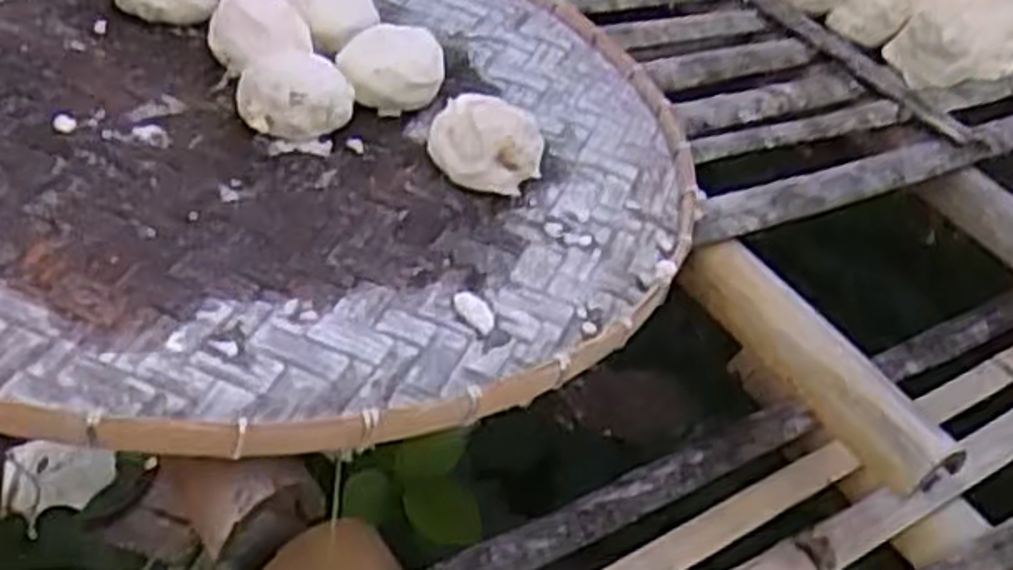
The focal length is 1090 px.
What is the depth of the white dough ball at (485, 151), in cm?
80.5
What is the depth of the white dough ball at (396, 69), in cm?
85.9
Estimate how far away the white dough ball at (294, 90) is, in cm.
79.5
